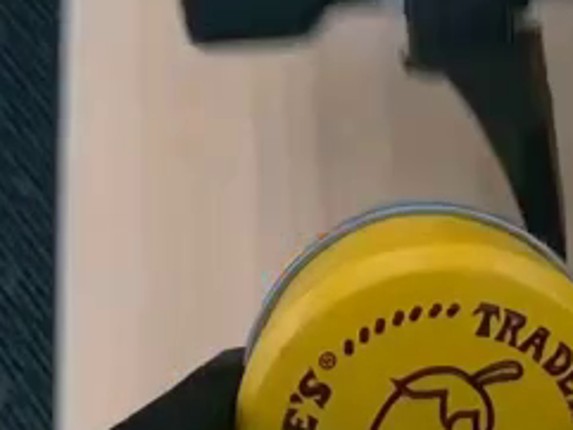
Depth estimate for the spot at pixel <410, 421>, please. Give it in inches. Just the number.
3.2
More than 20 in between the camera and the spot at pixel <288, 210>? Write 1 for yes and 0 for no.
0
Please tell me the depth of the spot at pixel <526, 288> as seen from the camera. Give it in inches. Just the number.
3.1
Estimate the distance between the camera and the spot at pixel <326, 160>. Give it in inches. Just the number.
10.3
Estimate the distance between the camera and the spot at pixel <291, 412>. Give it in inches. Just the number.
3.3
Give me the direct distance from the spot at pixel <291, 412> to the spot at pixel <526, 288>. Give it in inches. Just the number.
1.1
Along the viewing direction, how far away is the spot at pixel <403, 412>? Give it in inches. Just the number.
3.2
